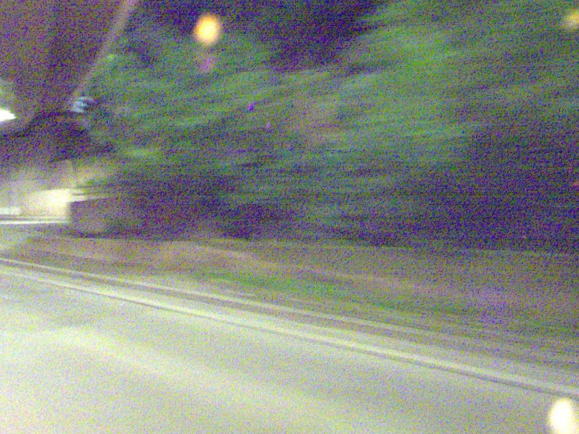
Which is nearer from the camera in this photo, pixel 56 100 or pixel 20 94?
pixel 20 94

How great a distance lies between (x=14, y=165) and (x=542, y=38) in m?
38.5

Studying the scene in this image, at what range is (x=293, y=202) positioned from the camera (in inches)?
366

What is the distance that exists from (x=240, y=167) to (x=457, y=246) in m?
5.13

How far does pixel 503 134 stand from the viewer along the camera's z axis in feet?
19.2

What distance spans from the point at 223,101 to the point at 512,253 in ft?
17.9

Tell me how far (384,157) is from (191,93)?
4.44m

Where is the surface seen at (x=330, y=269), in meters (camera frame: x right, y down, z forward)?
(0.54, 0.67, 7.69)

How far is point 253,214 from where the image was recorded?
1159 cm

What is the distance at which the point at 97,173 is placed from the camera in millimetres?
32353

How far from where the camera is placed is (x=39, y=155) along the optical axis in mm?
37253

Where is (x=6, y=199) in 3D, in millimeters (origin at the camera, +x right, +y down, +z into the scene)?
(-18137, -1119, 39005)

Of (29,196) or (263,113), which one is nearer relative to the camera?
(263,113)

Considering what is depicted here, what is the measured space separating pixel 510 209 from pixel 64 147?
115ft

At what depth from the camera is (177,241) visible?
447 inches

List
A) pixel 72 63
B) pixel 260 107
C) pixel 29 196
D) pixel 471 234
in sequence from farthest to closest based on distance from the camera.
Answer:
1. pixel 29 196
2. pixel 72 63
3. pixel 260 107
4. pixel 471 234

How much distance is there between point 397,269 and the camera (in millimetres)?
6979

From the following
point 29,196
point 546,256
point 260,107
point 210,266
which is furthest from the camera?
point 29,196

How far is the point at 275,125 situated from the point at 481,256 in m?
3.34

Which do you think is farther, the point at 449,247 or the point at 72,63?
the point at 72,63

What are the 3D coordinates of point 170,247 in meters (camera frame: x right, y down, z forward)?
(-2.04, 0.51, 10.38)

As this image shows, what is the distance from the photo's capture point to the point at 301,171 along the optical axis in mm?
9254

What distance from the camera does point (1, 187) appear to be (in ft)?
130
